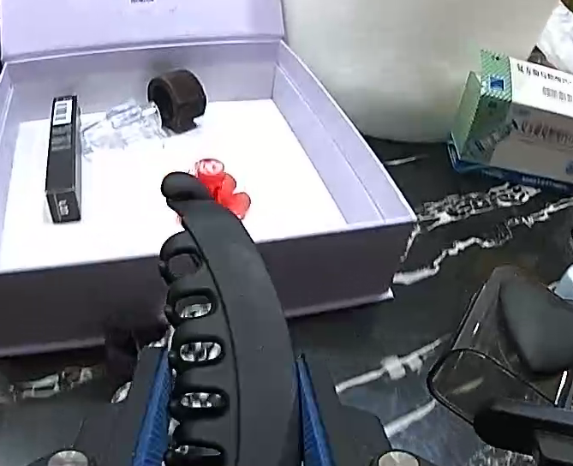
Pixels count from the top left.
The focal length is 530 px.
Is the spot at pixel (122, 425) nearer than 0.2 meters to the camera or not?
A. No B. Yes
B. Yes

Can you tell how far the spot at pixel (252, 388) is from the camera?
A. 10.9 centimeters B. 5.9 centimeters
A. 10.9 centimeters

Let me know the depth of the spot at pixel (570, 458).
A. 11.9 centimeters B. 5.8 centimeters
A. 11.9 centimeters

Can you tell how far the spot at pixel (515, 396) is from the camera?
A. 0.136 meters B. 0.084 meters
A. 0.136 meters

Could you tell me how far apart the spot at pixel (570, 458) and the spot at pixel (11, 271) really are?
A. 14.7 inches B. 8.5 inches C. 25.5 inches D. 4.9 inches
B. 8.5 inches

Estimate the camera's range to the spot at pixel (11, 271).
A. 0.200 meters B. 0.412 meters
A. 0.200 meters

